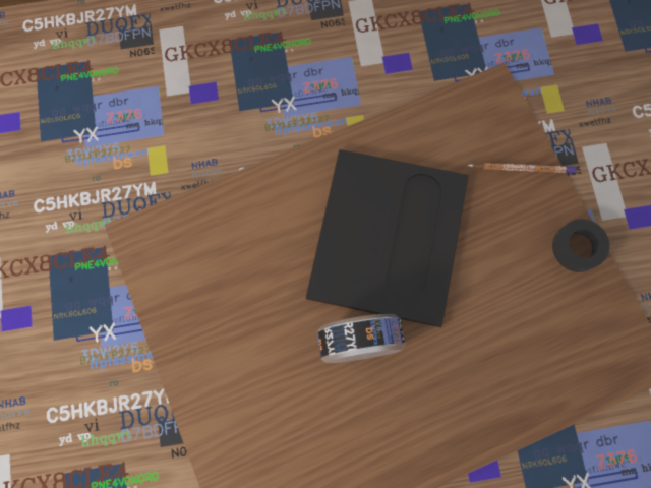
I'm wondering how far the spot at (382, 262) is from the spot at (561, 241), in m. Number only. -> 0.194
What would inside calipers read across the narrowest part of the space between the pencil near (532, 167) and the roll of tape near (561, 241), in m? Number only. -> 0.058
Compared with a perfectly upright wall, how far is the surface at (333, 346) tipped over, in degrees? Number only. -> 45
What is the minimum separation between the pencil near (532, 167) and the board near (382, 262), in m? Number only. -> 0.014
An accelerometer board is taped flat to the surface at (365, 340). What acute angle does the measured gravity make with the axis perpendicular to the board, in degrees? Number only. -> 2
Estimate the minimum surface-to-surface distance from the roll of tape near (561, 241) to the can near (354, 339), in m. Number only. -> 0.193
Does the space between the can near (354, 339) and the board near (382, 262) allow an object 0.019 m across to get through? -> no
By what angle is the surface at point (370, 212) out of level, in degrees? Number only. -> 0
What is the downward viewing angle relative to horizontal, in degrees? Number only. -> 76
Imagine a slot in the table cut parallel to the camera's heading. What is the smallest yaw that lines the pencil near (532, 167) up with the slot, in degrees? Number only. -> 86
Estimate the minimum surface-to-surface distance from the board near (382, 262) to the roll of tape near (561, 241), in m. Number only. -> 0.105
